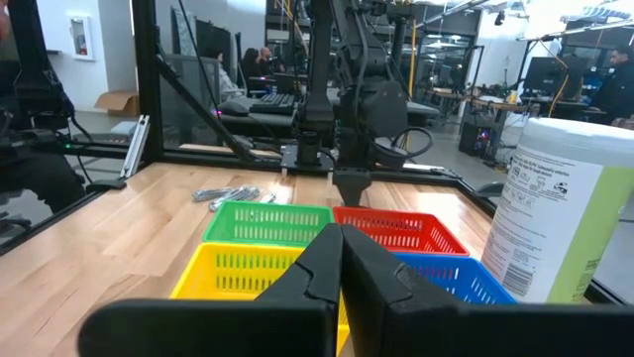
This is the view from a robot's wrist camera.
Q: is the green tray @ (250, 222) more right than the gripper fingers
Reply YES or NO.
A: NO.
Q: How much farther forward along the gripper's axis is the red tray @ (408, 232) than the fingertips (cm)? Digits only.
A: 31.8
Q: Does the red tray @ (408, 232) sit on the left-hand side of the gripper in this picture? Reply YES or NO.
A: NO.
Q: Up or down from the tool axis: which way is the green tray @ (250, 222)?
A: down
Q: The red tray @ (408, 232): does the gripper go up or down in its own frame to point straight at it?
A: down
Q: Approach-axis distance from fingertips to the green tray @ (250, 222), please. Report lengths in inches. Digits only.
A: 12.1
